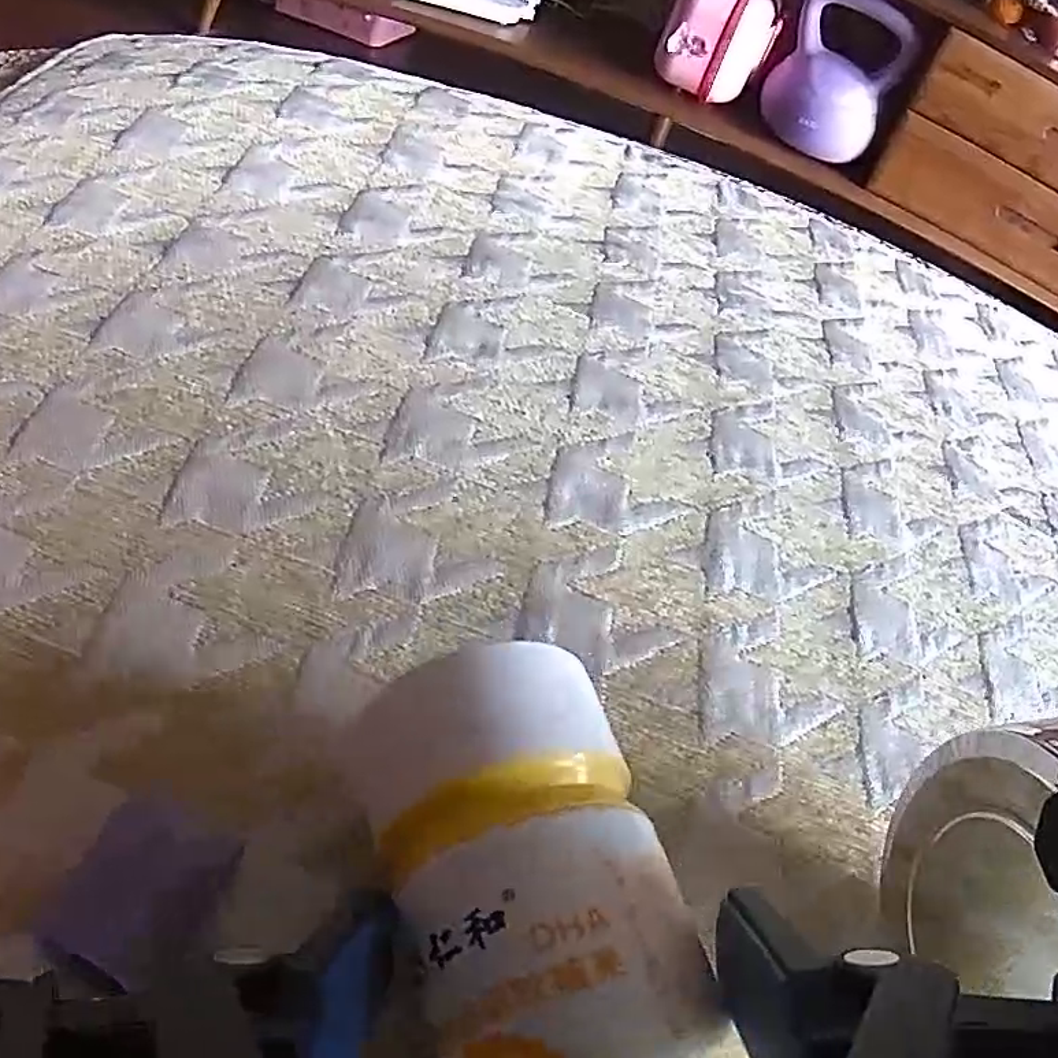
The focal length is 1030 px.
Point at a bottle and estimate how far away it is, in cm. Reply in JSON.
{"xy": [593, 1055], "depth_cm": 12.9}
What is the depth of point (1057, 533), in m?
0.330
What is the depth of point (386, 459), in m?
0.251
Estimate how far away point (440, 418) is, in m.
0.266
